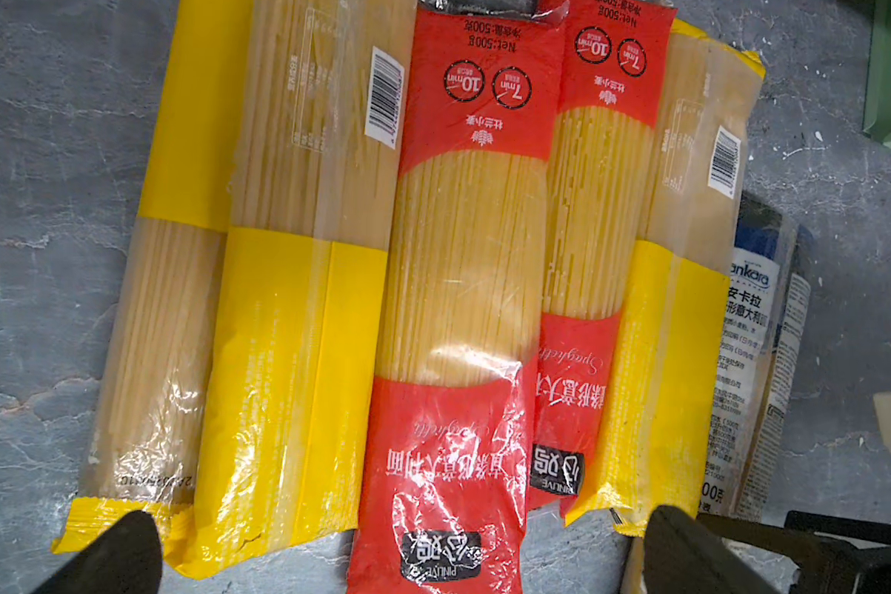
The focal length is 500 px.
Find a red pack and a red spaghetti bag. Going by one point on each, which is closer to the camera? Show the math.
Red pack: pixel (451, 432), depth ~ 23.5 cm
Red spaghetti bag: pixel (619, 30), depth ~ 28.2 cm
Compare the depths: 23.5 < 28.2
Closer: red pack
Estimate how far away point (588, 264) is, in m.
0.265
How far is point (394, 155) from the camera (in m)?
0.237
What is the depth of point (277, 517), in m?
0.201
